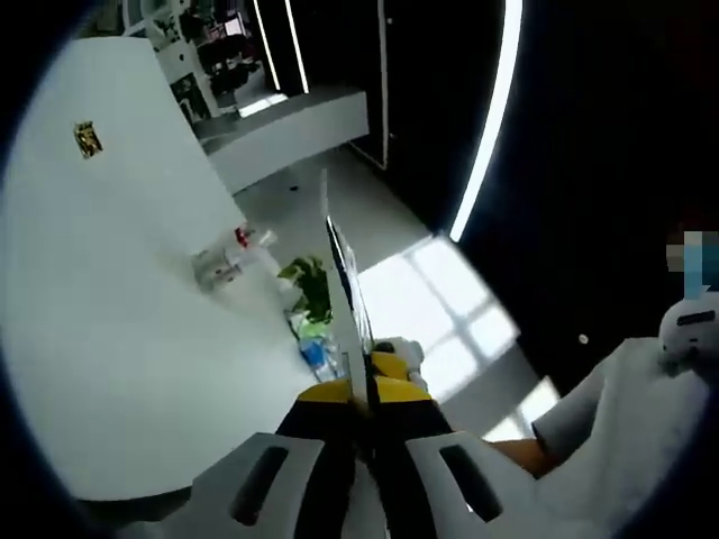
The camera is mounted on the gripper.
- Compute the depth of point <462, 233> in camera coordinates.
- Approximately 2.572 m.
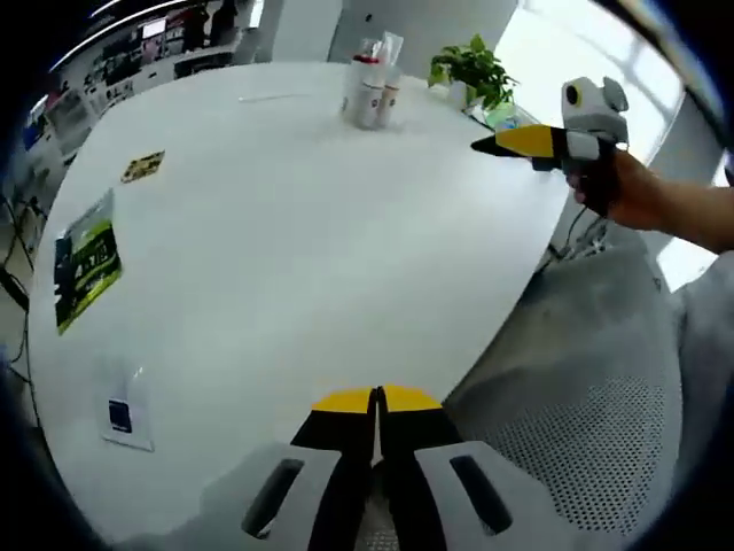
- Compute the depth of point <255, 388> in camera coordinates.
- Approximately 0.128 m.
